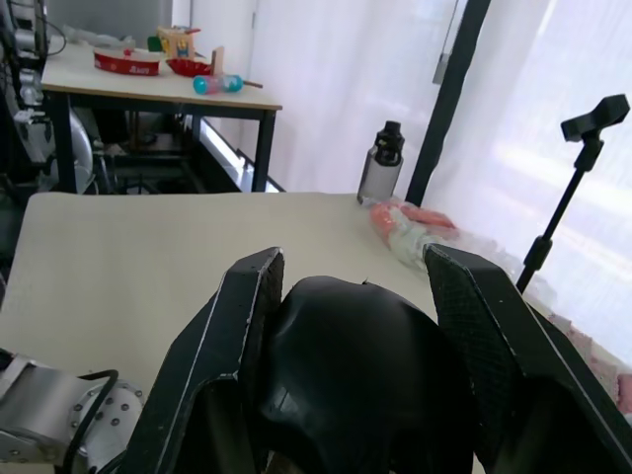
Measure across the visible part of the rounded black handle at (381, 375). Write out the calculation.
Actual size ≈ 3.8 cm
Endpoints: (260, 375), (464, 375)
Size in the image = 464 - 260 = 204 px
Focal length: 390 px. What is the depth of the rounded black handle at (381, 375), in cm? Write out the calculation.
Depth = focal length · actual size / size in the image = 390 · 3.8 / 204 = 7.3 cm
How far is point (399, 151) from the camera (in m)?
0.87
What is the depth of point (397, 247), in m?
0.71
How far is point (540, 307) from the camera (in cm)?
65.8
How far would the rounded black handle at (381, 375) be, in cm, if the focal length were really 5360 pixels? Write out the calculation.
Depth = focal length · actual size / size in the image = 5360 · 3.8 / 204 = 99.8 cm
